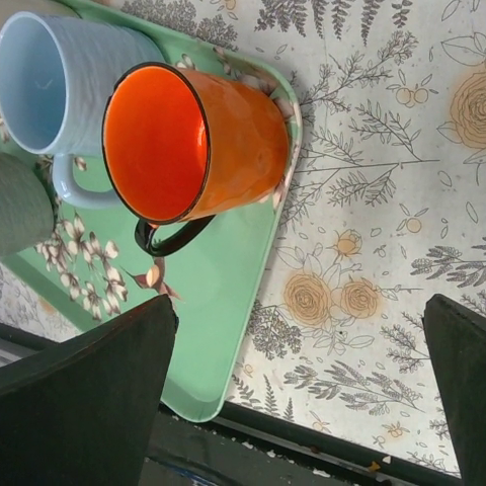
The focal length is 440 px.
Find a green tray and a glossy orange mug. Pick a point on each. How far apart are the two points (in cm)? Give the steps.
Green tray: at (215, 270), depth ≈ 35.8 cm
Glossy orange mug: at (166, 103), depth ≈ 27.7 cm
Offset in the image plane ≈ 11.1 cm
Depth offset = 35.8 - 27.7 = 8.1 cm
Distance = √(offset in the image plane² + depth offset²) = √(11.1² + 8.1²) = 13.7 cm
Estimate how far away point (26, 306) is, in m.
0.540
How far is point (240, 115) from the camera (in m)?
0.250
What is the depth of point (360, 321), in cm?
30.2
